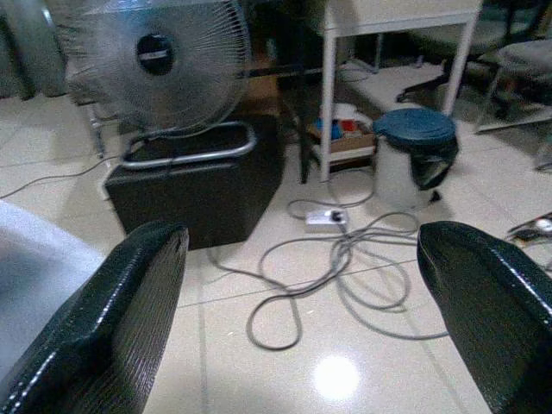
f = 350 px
Report the depth difference of the point at (220,152) with respect to the point at (424,385). Report lengths in centimetres. Leave out the unit.
19.4
Is the point at (350,128) nearer to the point the photo was taken from than the point at (275,241)? Write 1 for yes and 0 for no.
0
What's the depth of the point at (480,323) in this frame in centimetres? Leave out the unit.
7.6
